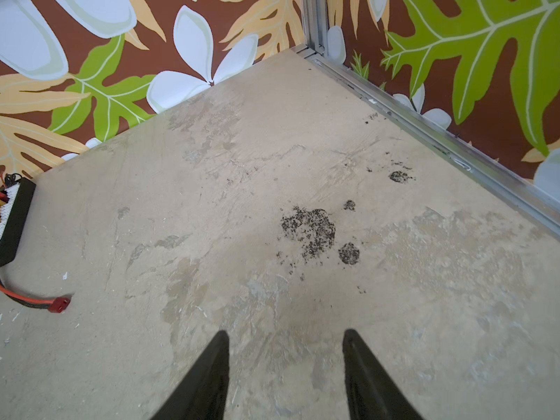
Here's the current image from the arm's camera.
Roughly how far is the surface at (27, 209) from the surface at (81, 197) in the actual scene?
Estimated: 8.3cm.
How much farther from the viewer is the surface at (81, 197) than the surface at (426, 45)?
About 5.2cm further away.
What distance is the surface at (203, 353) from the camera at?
That's 8.2cm.
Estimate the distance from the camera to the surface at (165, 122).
The depth is 39.6cm.
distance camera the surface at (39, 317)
24.7cm, roughly.
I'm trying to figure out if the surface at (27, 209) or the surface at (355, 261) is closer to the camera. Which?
It's the surface at (355, 261).
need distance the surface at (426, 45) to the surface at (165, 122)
They're about 38.9cm apart.
